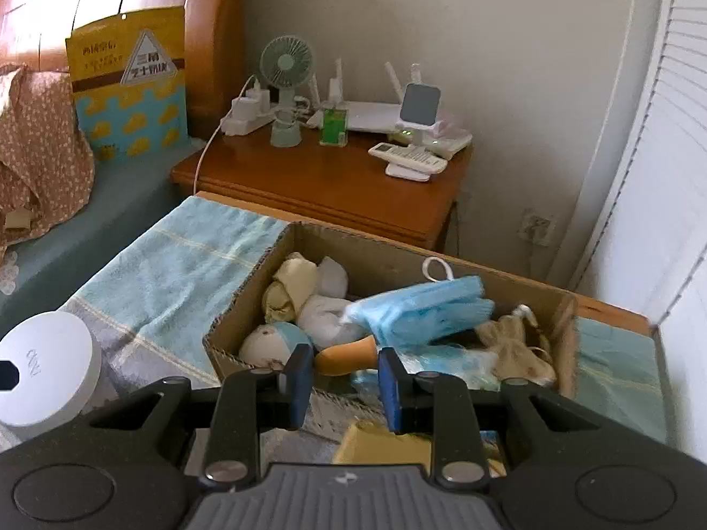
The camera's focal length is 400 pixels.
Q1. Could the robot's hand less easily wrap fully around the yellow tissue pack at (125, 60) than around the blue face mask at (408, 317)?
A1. yes

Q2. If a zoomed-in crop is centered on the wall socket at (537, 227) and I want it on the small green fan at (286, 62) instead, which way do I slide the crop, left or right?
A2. left

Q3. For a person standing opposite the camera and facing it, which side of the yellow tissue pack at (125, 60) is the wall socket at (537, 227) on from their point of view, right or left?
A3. left

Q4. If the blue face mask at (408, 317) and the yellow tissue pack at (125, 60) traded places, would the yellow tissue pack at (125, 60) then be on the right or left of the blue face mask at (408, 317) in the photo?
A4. right

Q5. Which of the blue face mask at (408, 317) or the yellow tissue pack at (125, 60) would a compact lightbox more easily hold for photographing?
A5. the blue face mask

